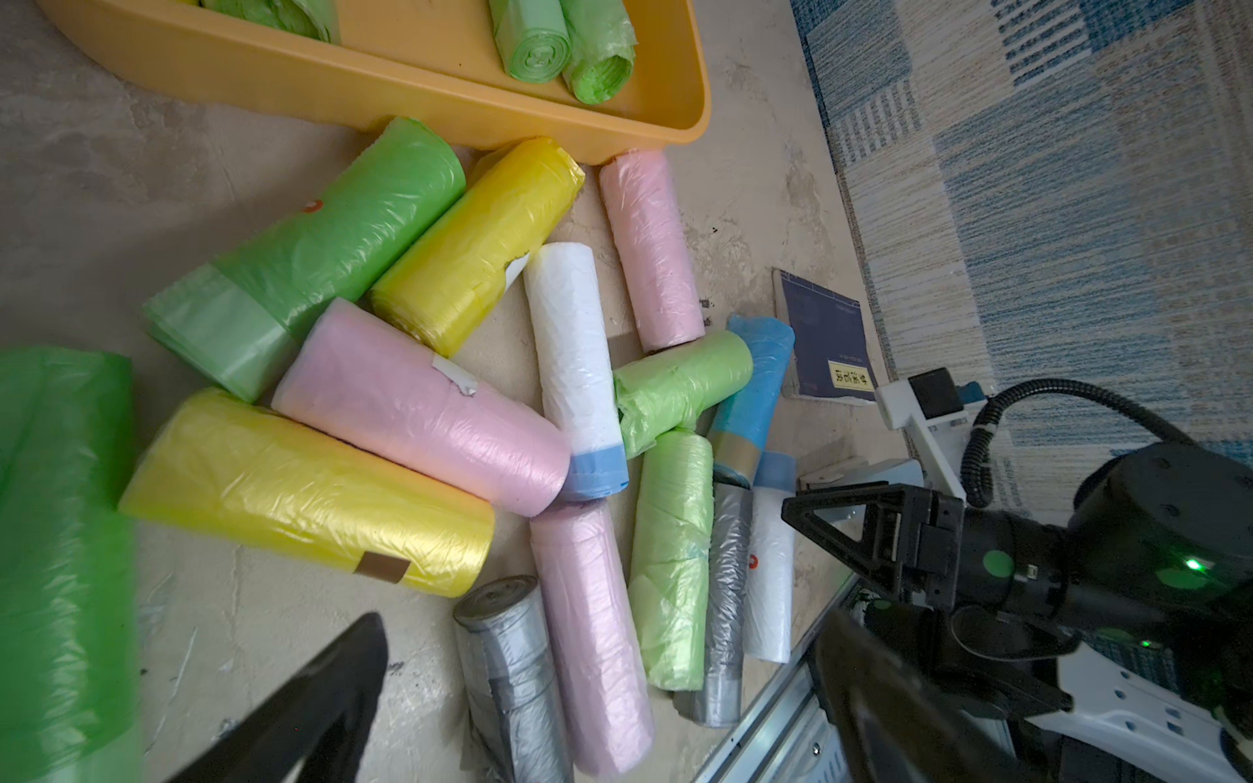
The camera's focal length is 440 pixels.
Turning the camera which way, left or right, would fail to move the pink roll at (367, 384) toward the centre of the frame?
right
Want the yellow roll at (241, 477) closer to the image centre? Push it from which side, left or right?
left
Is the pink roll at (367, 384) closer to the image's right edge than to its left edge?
no
